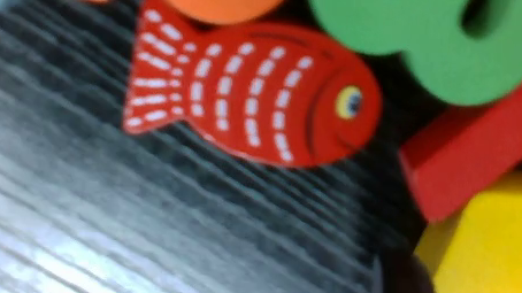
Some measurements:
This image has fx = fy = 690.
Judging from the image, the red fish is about 4.1 centimetres long.
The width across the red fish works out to 2.2 centimetres.
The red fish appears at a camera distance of 11.1 centimetres.
